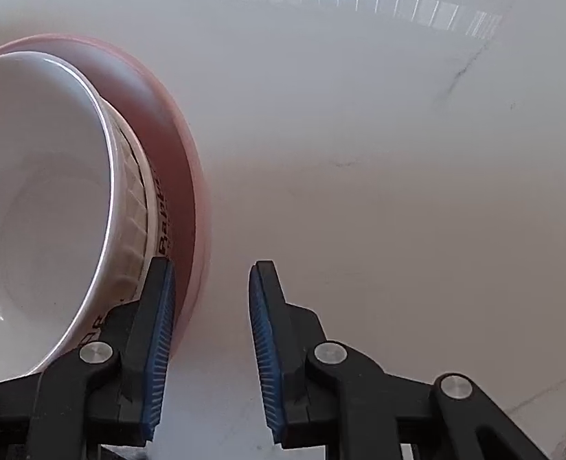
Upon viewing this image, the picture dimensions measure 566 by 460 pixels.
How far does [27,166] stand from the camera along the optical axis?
13.9 cm

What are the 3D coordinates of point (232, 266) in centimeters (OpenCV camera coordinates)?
(-2.3, 1.7, 19.4)

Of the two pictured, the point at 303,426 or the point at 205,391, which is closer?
the point at 303,426

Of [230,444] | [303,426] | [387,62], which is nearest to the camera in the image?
[303,426]

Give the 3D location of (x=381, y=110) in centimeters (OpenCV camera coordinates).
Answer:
(5.0, -5.8, 20.1)

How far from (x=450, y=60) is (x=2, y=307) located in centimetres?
24.4

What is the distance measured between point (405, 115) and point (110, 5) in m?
0.19

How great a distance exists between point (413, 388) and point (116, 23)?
24.5cm

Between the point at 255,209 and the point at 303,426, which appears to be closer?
the point at 303,426

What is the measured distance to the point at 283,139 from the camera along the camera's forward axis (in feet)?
0.66

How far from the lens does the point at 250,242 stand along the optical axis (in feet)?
0.64

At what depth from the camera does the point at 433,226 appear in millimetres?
191

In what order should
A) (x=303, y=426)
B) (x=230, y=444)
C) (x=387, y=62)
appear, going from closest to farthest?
(x=303, y=426), (x=230, y=444), (x=387, y=62)

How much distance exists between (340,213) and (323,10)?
11.4 centimetres

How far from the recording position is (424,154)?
19.6 centimetres

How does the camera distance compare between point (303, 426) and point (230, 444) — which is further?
point (230, 444)

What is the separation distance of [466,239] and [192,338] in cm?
13.6

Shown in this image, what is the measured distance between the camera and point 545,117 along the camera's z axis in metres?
0.20

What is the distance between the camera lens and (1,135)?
0.13 meters

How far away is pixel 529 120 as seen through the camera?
0.20 m

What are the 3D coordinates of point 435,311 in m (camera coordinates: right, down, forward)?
(0.071, 0.039, 0.186)

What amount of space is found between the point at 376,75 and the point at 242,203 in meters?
0.10

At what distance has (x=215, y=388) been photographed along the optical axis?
18.6cm
